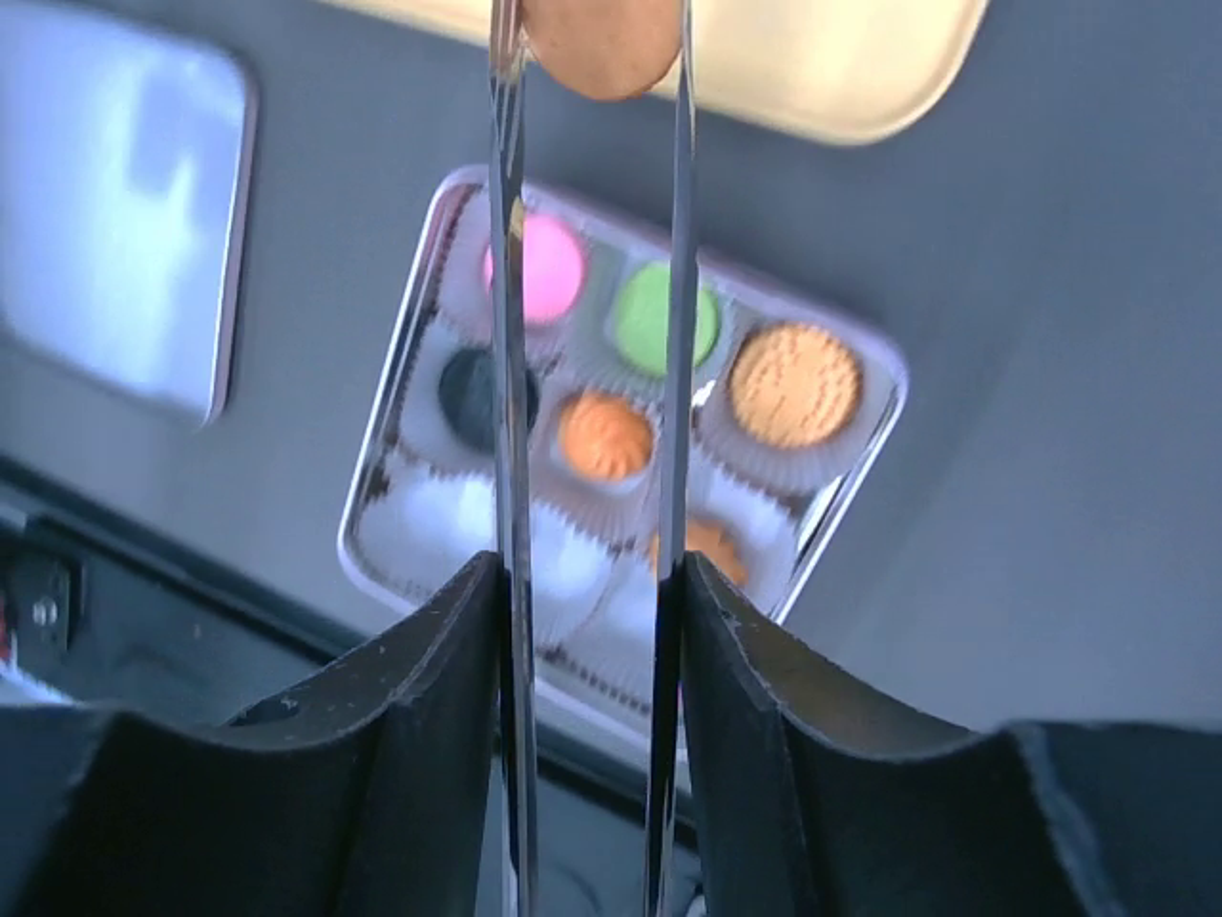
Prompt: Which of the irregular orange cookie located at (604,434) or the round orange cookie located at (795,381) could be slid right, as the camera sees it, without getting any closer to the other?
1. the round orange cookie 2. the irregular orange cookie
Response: 1

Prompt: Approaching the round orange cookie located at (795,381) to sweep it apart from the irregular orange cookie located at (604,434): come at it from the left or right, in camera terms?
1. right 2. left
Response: 2

